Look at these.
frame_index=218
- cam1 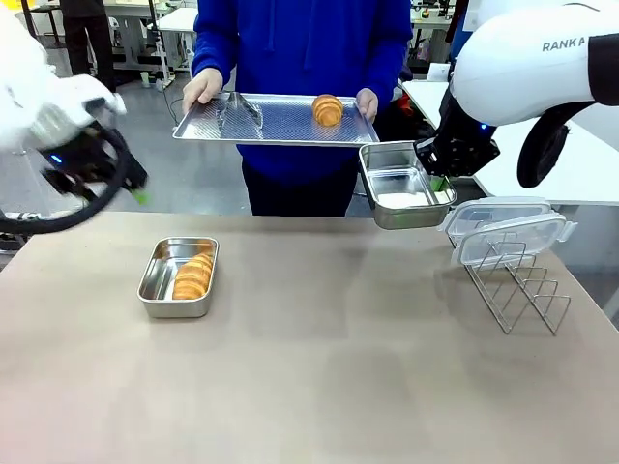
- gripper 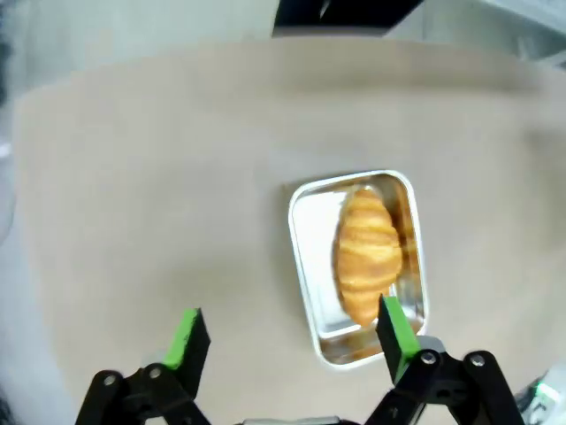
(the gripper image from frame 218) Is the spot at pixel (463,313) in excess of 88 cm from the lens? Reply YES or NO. NO
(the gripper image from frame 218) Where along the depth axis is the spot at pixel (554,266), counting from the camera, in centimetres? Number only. 41.7
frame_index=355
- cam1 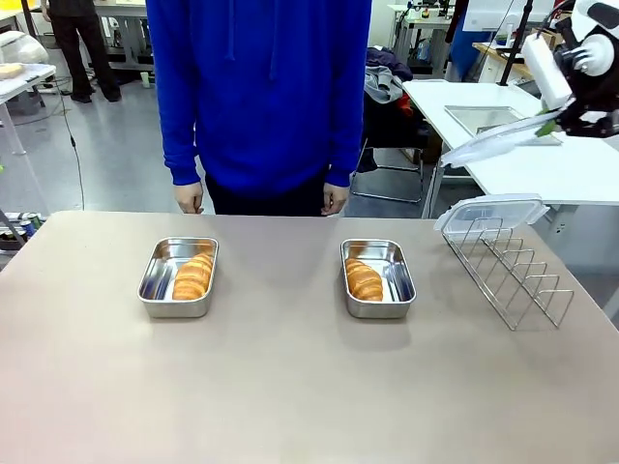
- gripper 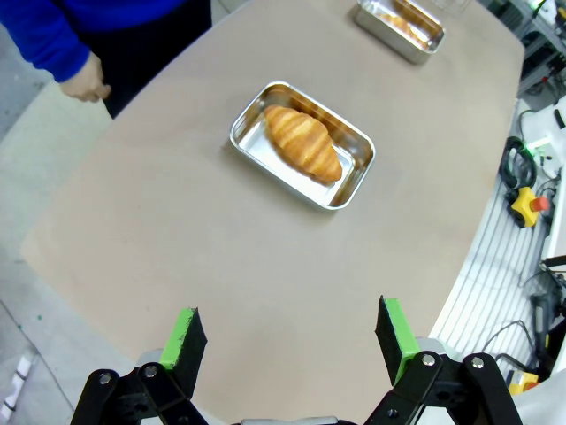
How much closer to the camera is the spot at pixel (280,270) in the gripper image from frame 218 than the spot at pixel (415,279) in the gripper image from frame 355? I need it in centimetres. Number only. 12.8
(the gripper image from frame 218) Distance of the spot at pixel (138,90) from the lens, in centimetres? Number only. 30.9
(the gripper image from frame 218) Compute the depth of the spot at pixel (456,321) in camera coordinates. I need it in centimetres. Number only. 38.2
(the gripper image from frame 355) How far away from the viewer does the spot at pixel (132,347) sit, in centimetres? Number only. 38.1
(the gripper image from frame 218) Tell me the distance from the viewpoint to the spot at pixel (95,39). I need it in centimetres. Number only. 111.9
